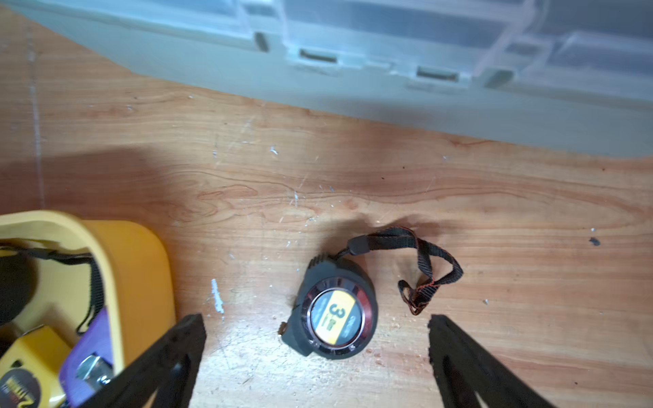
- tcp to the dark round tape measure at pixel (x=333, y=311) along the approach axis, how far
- approximately 42 millimetres
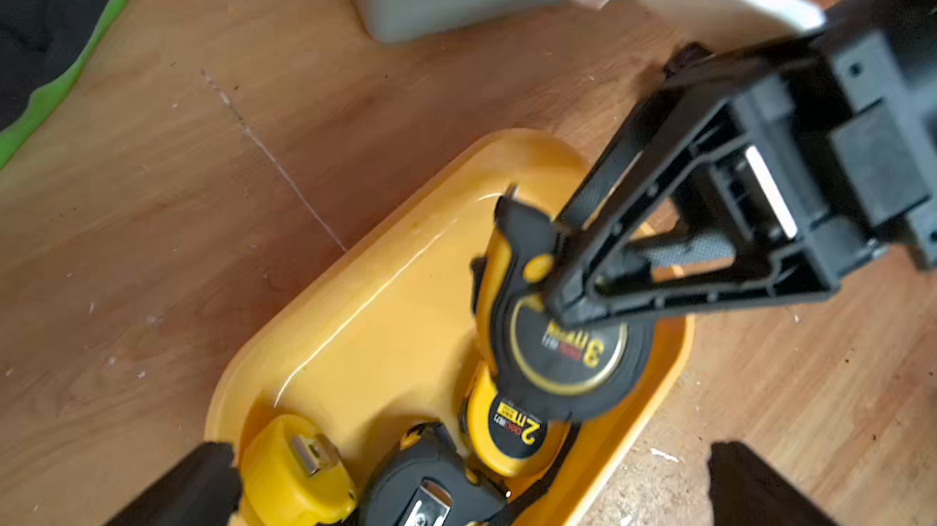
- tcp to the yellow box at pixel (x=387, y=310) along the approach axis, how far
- approximately 178 millimetres
